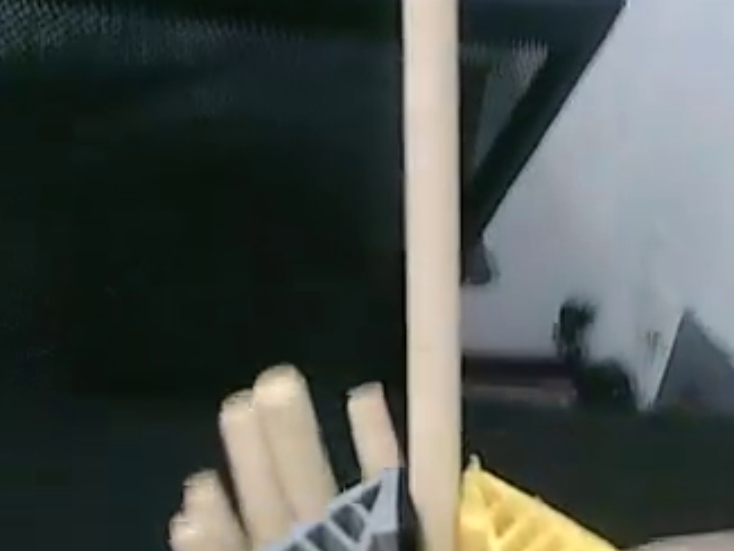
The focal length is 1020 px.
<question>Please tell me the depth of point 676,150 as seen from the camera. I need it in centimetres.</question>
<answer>151.3 centimetres</answer>
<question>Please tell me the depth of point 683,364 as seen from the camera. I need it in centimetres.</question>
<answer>145.0 centimetres</answer>
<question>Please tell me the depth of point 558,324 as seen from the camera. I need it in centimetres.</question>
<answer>180.3 centimetres</answer>
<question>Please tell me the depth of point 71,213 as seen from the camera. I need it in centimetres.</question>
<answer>53.7 centimetres</answer>
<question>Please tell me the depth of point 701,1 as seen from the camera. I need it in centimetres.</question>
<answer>146.1 centimetres</answer>
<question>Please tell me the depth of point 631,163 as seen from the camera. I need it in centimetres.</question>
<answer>166.1 centimetres</answer>
